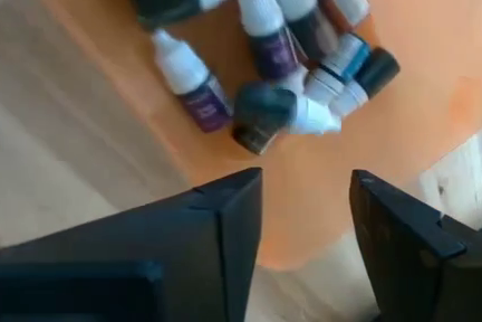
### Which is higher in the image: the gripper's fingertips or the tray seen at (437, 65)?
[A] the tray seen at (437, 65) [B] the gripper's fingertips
[A]

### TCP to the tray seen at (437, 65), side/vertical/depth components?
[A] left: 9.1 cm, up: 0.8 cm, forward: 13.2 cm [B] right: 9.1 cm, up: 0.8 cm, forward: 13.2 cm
[B]

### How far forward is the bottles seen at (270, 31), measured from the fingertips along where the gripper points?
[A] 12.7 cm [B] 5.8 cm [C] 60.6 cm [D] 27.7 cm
[B]

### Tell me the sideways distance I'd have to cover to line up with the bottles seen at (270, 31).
left: 1.4 cm

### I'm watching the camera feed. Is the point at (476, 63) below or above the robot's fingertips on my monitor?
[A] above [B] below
[A]

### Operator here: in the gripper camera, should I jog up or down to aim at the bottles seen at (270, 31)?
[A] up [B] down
[A]

